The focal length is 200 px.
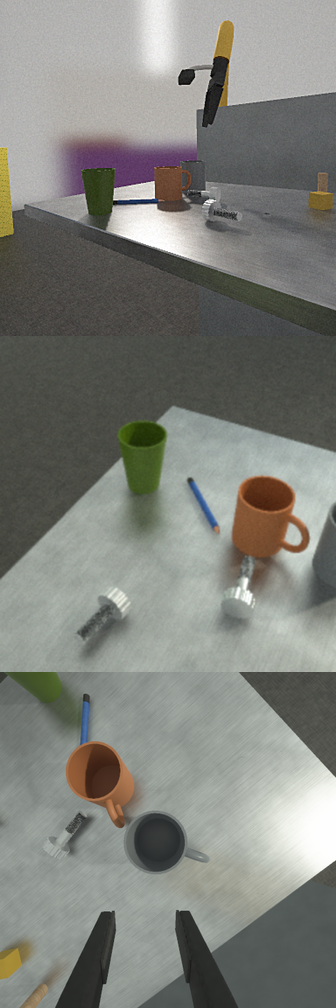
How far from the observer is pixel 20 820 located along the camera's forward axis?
318mm

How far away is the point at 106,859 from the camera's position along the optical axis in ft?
1.054

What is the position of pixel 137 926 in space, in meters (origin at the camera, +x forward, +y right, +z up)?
(0.325, -0.052, -0.142)

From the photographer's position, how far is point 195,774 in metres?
0.318

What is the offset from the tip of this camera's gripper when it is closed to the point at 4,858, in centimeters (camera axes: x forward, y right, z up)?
(19.2, -27.1, 1.9)

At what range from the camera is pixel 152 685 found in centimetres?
31.2

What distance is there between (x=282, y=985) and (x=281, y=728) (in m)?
0.504

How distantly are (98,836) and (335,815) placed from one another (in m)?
0.357

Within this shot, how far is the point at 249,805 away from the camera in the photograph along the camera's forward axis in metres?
0.320

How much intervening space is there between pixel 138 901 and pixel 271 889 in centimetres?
20.5

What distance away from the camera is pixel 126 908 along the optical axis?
0.324 meters

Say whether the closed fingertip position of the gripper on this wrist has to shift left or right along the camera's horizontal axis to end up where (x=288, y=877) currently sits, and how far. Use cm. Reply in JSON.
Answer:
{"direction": "right", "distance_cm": 19.2}

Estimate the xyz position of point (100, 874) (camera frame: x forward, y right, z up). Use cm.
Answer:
(32.2, -11.2, -5.8)

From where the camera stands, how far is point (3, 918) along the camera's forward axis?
0.323 m

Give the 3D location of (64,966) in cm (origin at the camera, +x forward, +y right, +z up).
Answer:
(32.7, -18.0, -21.8)

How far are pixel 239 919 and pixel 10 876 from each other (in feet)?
1.269

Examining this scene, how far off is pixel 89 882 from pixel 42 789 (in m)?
0.176

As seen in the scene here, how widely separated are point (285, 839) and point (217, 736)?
186 mm

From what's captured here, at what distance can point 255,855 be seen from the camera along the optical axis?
0.322 meters

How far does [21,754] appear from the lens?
1.030 ft
